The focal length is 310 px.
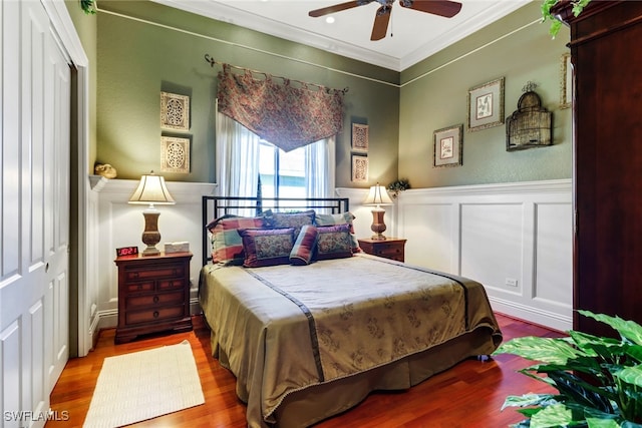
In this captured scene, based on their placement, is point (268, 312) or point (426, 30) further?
point (426, 30)

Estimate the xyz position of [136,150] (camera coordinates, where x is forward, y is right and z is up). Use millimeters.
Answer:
(3086, -1845, 633)

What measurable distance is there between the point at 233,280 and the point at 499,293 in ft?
9.33

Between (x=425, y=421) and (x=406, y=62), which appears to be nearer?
(x=425, y=421)

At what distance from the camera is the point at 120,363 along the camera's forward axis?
2262mm

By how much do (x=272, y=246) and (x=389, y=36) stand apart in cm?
309

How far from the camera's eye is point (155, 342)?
265cm

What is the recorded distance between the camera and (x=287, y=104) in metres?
3.77

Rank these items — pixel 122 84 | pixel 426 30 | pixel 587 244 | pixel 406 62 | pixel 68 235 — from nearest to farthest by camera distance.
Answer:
1. pixel 587 244
2. pixel 68 235
3. pixel 122 84
4. pixel 426 30
5. pixel 406 62

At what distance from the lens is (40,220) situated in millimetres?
1584

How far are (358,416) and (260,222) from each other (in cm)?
199

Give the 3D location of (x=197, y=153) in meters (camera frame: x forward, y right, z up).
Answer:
(3.36, -1.35, 0.66)

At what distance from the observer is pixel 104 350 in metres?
2.47

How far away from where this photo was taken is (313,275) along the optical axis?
2.49 metres

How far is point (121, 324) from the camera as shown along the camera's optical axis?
2617 millimetres

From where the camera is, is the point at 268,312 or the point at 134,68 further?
the point at 134,68

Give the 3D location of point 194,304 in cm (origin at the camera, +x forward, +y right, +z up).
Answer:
(332, -137, -97)

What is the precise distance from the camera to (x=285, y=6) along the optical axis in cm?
332

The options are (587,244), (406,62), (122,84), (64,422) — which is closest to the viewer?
(587,244)

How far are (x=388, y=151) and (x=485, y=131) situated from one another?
4.59ft

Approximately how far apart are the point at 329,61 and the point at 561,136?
281 centimetres

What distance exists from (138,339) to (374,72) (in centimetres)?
435

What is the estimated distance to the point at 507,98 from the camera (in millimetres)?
3311
